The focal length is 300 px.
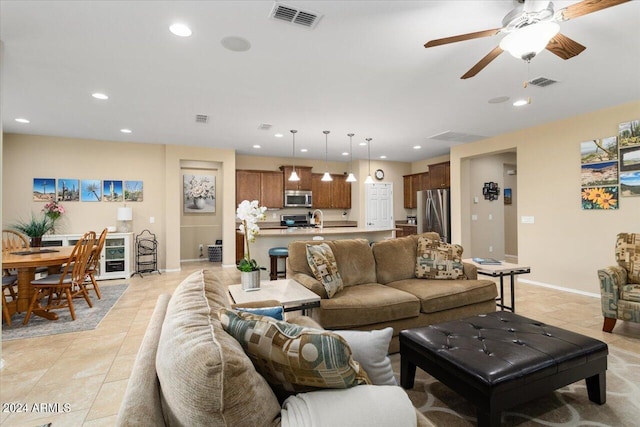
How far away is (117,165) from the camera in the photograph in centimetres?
609

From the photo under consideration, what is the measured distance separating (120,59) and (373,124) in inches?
137

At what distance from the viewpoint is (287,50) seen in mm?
2717

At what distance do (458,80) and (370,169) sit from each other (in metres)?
4.98

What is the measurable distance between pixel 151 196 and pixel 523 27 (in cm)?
658

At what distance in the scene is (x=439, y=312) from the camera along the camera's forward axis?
9.21 ft

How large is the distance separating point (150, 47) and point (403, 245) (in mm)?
3126

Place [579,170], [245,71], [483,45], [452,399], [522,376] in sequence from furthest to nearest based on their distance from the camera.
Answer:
1. [579,170]
2. [245,71]
3. [483,45]
4. [452,399]
5. [522,376]

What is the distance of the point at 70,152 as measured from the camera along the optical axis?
228 inches

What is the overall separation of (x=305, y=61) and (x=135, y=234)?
17.3 feet

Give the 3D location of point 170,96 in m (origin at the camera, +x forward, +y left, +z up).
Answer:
(3.78, 1.85, 1.45)

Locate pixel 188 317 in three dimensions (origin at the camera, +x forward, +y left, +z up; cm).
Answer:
(96, 42, -33)

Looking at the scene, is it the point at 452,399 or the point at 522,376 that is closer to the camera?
the point at 522,376

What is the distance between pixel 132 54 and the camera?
279 centimetres

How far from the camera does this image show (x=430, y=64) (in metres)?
2.96

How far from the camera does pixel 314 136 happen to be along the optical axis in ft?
18.8

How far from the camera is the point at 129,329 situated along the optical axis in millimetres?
3240

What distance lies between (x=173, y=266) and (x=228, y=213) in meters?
1.57

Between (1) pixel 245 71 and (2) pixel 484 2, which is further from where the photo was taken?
(1) pixel 245 71

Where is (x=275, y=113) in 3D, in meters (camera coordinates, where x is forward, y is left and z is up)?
(4.41, 0.64, 1.45)

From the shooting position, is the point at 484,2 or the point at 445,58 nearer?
the point at 484,2

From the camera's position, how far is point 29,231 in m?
4.51

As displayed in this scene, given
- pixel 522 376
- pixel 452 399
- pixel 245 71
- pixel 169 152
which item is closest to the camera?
pixel 522 376
